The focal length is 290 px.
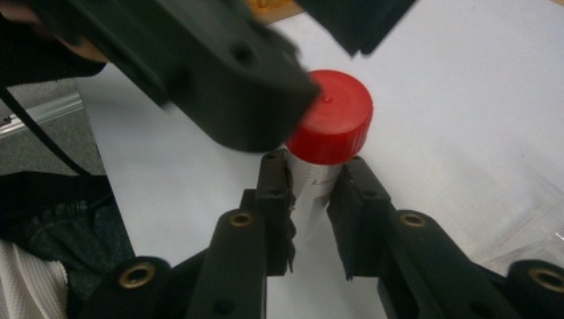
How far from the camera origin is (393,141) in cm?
23.4

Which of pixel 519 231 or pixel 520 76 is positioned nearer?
pixel 519 231

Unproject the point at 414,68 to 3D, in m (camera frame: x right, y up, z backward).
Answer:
(0.129, 0.088, -0.279)

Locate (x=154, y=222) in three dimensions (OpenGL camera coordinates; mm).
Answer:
(-86, -43, -197)

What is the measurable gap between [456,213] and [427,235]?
0.165 metres

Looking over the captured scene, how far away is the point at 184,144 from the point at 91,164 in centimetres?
94.7

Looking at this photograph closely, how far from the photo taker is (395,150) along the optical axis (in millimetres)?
230

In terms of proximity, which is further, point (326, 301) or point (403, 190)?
point (403, 190)

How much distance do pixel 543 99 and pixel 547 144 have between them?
5.3 cm

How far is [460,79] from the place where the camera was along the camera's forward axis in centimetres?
27.1

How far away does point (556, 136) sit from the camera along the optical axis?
0.770 ft

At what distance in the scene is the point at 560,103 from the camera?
0.831 feet

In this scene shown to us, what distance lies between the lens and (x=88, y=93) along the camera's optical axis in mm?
263

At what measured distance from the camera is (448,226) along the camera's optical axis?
0.196 m

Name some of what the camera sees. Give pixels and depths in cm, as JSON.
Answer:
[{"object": "cap", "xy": [330, 120], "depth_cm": 6.0}]

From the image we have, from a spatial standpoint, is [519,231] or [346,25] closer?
[346,25]

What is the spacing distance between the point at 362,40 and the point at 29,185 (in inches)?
13.77

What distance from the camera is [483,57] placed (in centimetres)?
28.6
